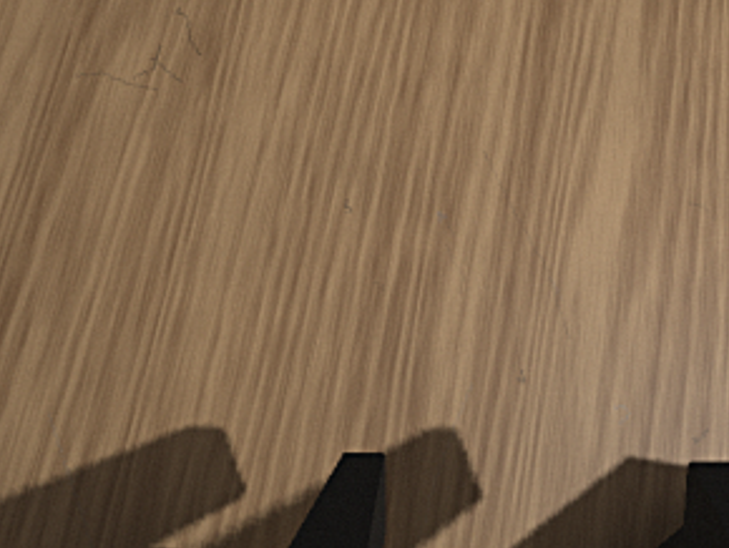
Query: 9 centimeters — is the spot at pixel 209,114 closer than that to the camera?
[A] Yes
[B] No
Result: [B]
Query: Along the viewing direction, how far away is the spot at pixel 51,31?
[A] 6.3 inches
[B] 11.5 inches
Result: [A]
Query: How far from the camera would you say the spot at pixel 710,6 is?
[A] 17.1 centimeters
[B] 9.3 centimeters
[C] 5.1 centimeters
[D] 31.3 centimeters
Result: [A]
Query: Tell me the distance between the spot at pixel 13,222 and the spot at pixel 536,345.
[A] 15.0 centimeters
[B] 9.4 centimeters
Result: [B]
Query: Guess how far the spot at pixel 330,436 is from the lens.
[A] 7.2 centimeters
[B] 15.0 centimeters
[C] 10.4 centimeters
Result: [B]
